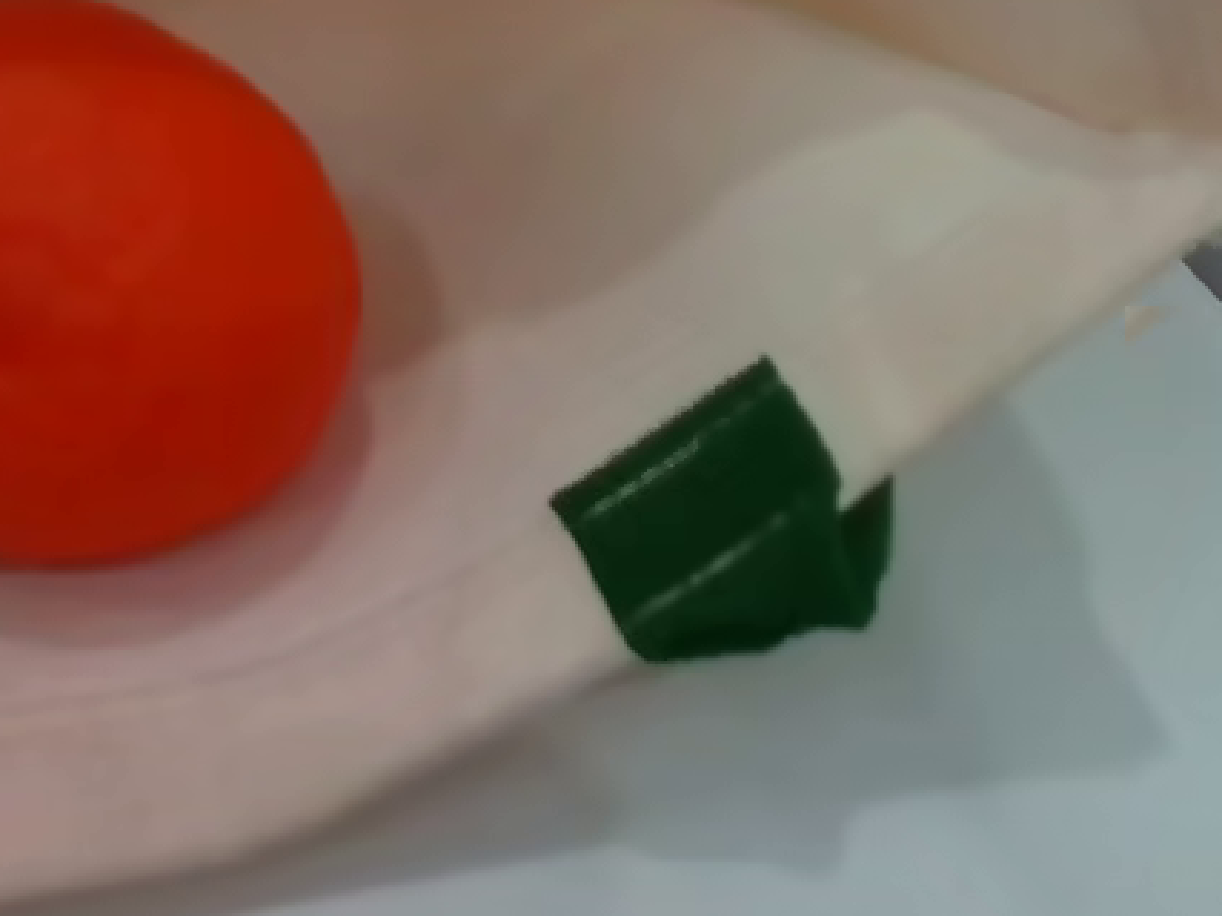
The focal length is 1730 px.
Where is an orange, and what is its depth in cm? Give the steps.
Location: (101, 259)
Edges: (101, 4), (101, 562)
Span in the image = 562 - 4 = 558 px
True span ~ 8.3 cm
Distance = focal length * true span / span in the image = 1730 * 8.3 / 558 = 25.7 cm
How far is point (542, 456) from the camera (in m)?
0.290
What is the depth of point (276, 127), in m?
0.267
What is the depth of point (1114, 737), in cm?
28.2
